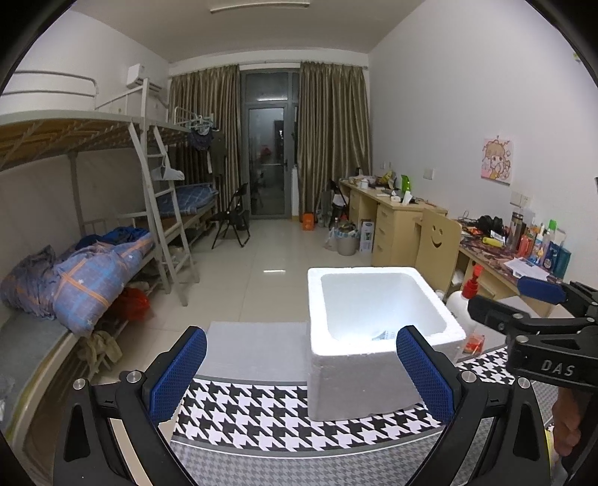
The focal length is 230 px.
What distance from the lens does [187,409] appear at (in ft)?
0.860

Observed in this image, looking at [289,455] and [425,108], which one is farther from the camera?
[425,108]

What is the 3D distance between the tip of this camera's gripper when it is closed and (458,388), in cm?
9.2

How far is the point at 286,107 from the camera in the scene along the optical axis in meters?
3.113

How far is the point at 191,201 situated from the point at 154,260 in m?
1.168

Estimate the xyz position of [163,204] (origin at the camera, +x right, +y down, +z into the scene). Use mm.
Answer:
(-1809, -737, 2578)

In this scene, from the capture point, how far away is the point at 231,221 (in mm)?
2906

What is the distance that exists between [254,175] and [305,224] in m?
1.231

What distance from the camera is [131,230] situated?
1374 mm

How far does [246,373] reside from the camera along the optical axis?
34.4cm

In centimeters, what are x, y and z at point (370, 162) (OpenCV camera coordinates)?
(112.7, -157.3, 336.3)

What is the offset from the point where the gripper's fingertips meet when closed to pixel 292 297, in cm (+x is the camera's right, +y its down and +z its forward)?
(-6.3, 26.6, 170.2)

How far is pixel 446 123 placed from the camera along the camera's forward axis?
145.3cm

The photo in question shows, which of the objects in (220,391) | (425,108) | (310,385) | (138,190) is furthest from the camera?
(138,190)

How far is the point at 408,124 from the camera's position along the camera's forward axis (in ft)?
6.827

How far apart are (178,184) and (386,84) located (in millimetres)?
3532

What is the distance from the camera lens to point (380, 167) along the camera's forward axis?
3042 mm

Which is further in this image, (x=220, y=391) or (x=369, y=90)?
(x=369, y=90)

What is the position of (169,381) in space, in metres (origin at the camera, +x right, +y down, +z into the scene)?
(-0.050, 0.046, 0.068)

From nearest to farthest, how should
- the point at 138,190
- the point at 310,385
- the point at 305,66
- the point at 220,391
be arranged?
the point at 310,385 → the point at 220,391 → the point at 138,190 → the point at 305,66

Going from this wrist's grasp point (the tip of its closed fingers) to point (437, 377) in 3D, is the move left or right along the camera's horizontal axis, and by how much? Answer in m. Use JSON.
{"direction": "right", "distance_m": 0.052}

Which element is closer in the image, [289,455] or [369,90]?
[289,455]

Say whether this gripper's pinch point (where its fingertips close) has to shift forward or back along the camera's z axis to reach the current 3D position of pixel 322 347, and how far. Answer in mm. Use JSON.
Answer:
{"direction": "forward", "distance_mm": 71}

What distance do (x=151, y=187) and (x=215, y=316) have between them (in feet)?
3.370

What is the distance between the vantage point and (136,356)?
3.618 feet

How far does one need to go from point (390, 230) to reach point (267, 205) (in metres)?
2.497

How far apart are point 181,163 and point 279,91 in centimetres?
198.3
